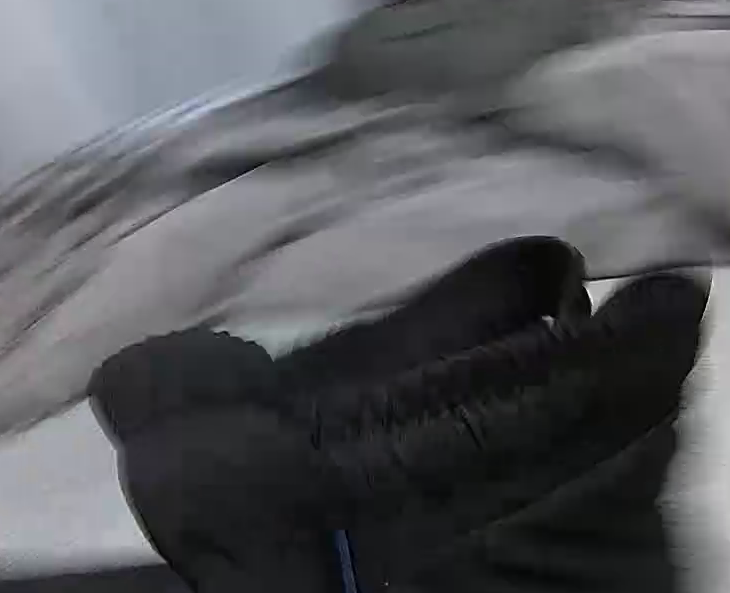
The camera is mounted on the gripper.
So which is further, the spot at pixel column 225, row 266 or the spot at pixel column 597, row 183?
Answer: spot at pixel column 225, row 266
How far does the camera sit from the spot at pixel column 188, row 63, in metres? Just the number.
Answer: 2.088
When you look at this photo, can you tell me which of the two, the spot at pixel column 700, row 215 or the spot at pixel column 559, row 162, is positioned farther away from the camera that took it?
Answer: spot at pixel column 559, row 162
